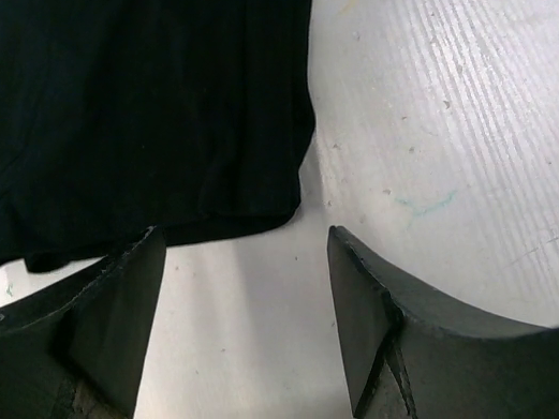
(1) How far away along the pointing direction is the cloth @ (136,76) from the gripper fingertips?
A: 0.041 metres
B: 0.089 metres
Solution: B
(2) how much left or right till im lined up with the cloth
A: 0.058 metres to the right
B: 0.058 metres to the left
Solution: B
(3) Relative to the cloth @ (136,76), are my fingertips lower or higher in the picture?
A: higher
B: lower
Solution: B
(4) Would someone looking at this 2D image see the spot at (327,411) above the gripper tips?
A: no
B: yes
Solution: A
